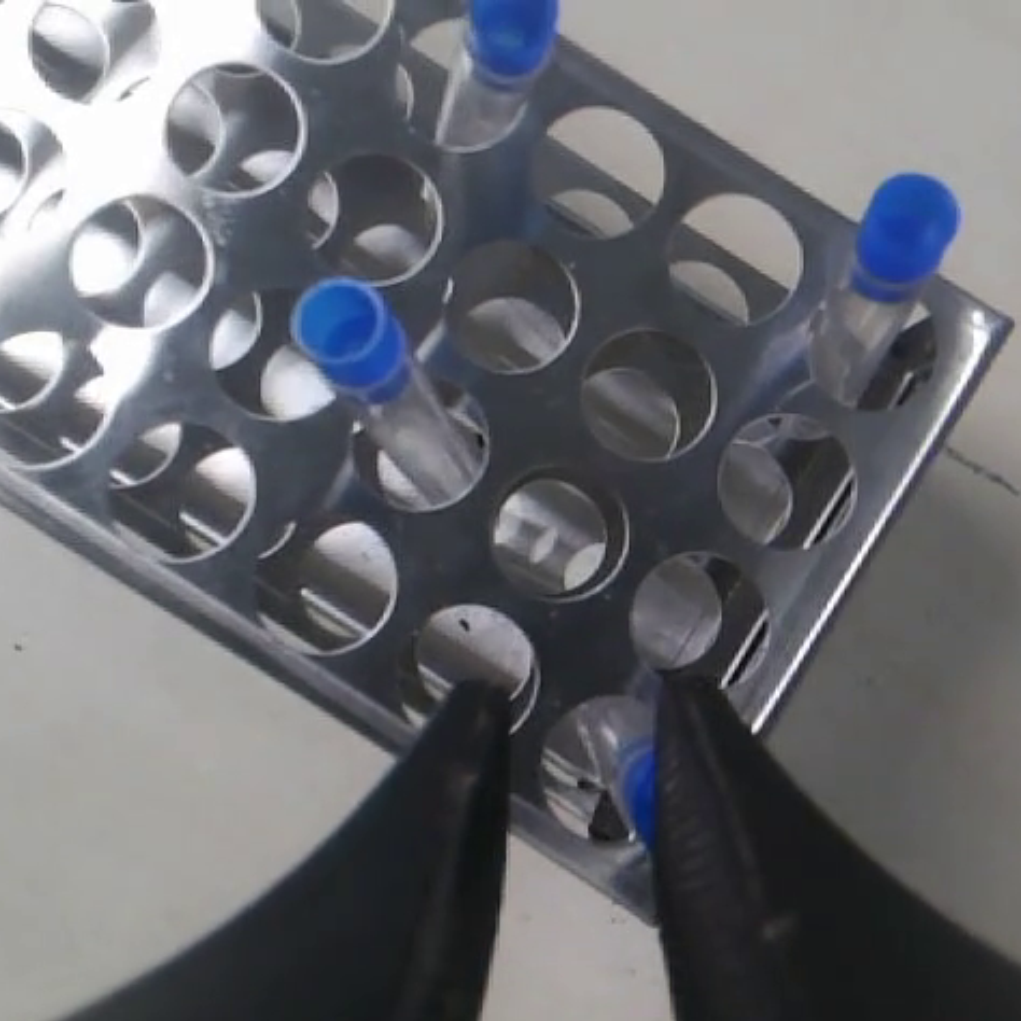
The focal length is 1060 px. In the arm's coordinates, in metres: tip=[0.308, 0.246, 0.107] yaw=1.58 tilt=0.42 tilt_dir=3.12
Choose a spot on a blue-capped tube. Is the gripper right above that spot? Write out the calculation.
Blue-capped tube: at (907, 231)
Spot straight below the gripper: (578, 699)
Gap right in the picture ~ 0.039 m
Gap up in the picture ~ 0.064 m
Picture right, in the arm's axes = (cos(yaw), sin(yaw)) = (cos(1.58), sin(1.58)) = (-0.009, 1.000)
Picture up, in the arm's axes = (-sin(yaw), cos(yaw)) = (-1.000, -0.009)
Move = gap right * picture right + gap up * picture up = 0.039 * (-0.009, 1.000) + 0.064 * (-1.000, -0.009) = (-0.064, 0.038) m
New position = tip + move = (0.308, 0.246) + (-0.064, 0.038) = (0.244, 0.284) m
Distance to move = sqrt((-0.064)**2 + 0.038**2) = 0.074 m
Lined up (within 0.02 m)? 0.074 >= 0.02, so no
